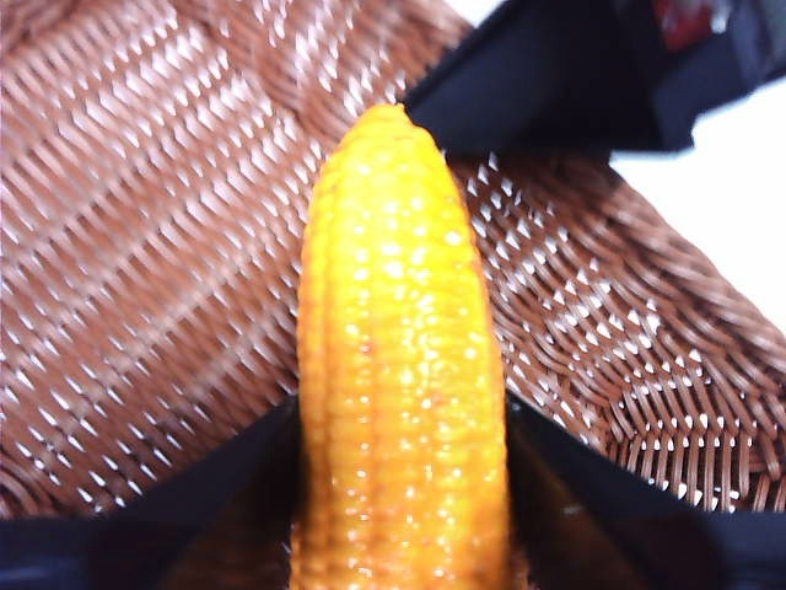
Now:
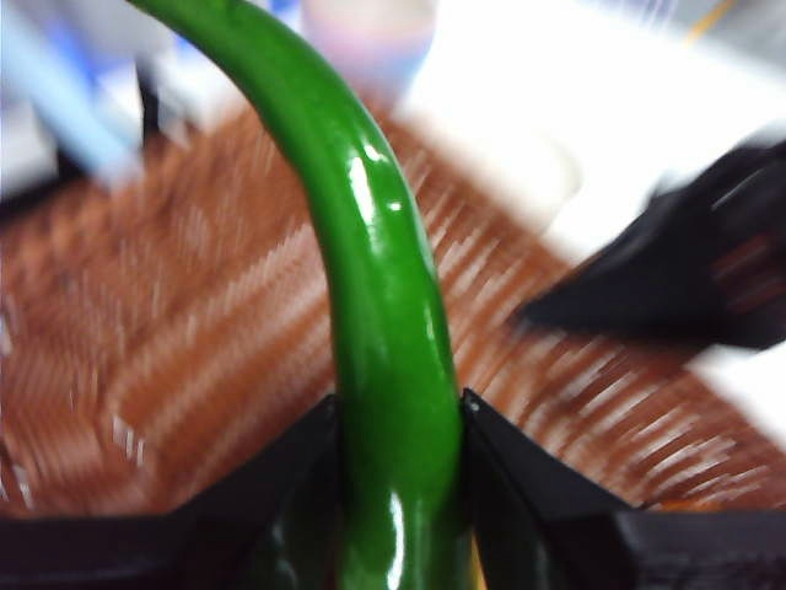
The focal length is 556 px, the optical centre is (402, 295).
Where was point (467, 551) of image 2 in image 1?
moved
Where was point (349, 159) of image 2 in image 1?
out of view
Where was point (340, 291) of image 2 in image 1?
moved
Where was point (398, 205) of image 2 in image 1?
moved
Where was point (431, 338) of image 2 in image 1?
moved
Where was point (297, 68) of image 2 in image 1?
out of view
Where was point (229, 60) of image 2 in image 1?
out of view
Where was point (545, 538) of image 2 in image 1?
on the gripper
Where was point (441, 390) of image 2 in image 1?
moved
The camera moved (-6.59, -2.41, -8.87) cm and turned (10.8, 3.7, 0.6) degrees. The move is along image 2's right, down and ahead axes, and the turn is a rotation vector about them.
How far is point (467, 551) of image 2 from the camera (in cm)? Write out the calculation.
In image 1: it moved, so can't triangulate
Estimated depth ≈ 11.1 cm
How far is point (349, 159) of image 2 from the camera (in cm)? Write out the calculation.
In image 1: out of view, so can't triangulate
Estimated depth ≈ 10.8 cm
